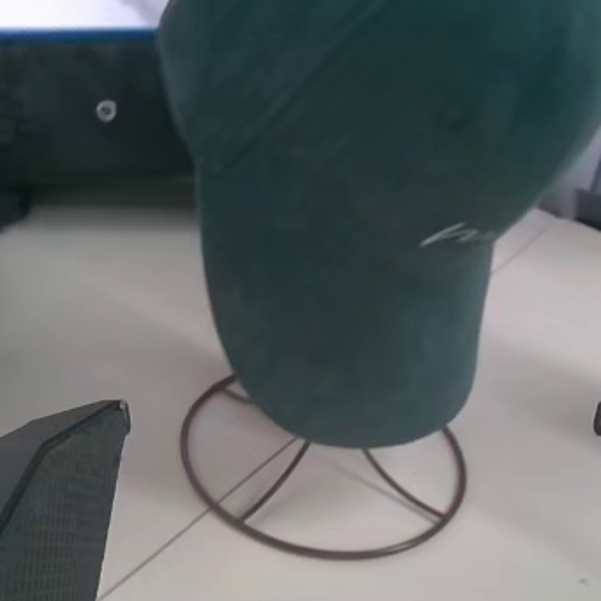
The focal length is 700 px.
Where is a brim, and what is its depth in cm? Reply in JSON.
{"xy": [346, 321], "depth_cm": 25.4}
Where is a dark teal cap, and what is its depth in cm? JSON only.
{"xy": [381, 96], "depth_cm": 19.4}
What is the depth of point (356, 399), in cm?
27.2
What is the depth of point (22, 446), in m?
0.079
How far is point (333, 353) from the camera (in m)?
0.261
